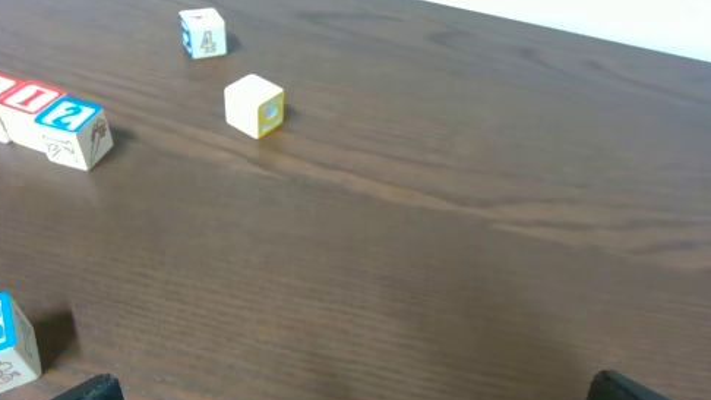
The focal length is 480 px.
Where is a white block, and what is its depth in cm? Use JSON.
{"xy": [253, 94], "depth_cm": 32.7}
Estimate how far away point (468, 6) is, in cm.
57.3
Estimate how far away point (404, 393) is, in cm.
23.1
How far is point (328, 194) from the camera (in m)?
0.32
